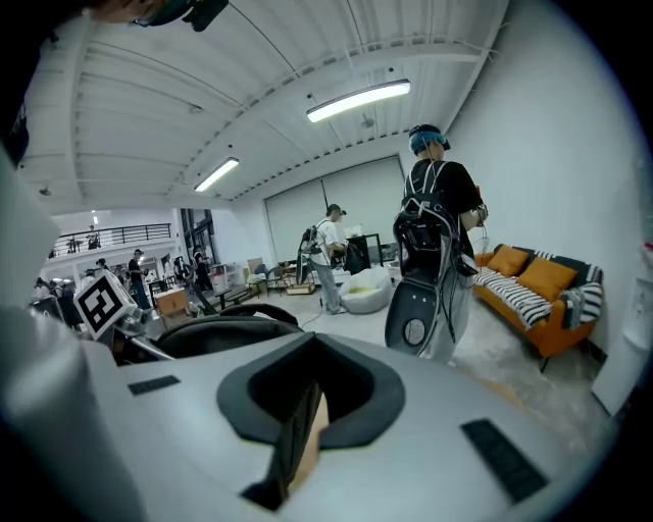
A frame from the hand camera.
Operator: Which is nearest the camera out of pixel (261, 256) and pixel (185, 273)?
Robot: Pixel (185, 273)
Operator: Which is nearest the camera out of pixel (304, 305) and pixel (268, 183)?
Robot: Pixel (304, 305)
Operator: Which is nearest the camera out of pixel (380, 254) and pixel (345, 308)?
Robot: Pixel (345, 308)
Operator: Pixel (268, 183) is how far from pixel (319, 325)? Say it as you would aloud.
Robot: Three hundred forty-seven centimetres
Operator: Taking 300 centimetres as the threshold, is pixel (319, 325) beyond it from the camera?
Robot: No
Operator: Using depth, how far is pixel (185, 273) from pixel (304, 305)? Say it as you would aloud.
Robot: One hundred eighty-eight centimetres
